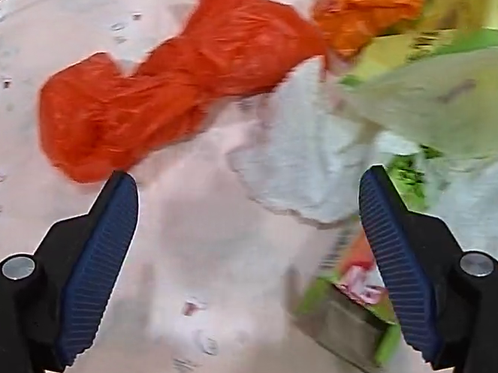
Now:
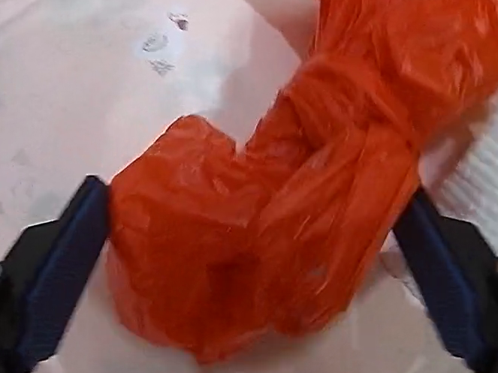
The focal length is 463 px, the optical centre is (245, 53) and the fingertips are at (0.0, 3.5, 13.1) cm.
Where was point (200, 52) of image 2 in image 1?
[144, 33]
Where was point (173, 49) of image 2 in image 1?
[129, 30]
